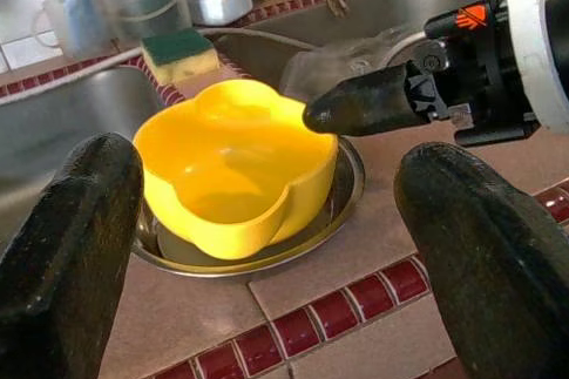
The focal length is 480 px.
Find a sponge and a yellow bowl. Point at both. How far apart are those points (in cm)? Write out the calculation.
Sponge: at (181, 55), depth ≈ 49.5 cm
Yellow bowl: at (238, 175), depth ≈ 28.7 cm
Difference in the image plane ≈ 12.0 cm
Depth difference = 49.5 − 28.7 = 20.8 cm
Distance = √(difference in the image plane² + depth difference²) = √(12.0² + 20.8²) = 24.0 cm
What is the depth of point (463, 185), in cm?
8.0
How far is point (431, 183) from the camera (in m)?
0.090
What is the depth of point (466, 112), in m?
0.193
